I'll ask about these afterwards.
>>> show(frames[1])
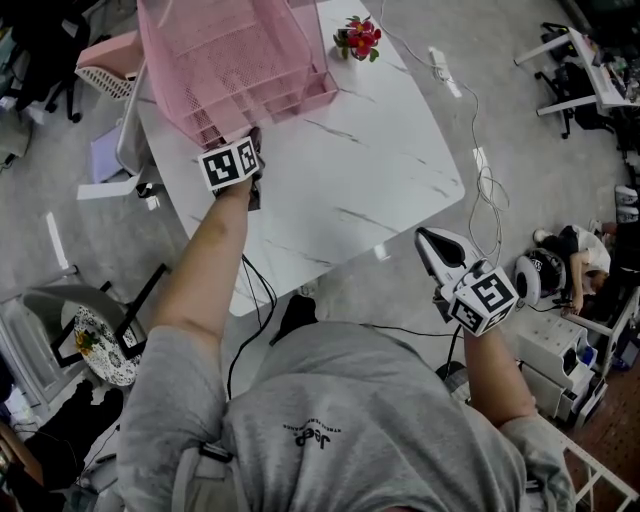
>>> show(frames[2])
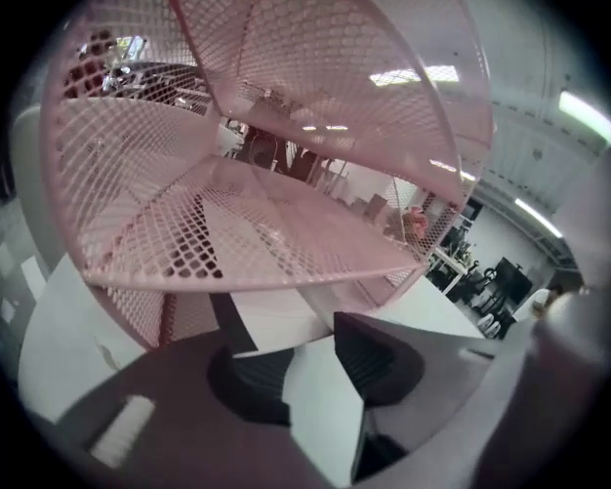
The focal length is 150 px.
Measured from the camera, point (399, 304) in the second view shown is 21.5 cm away.
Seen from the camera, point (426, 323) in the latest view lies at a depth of 18.2 cm.
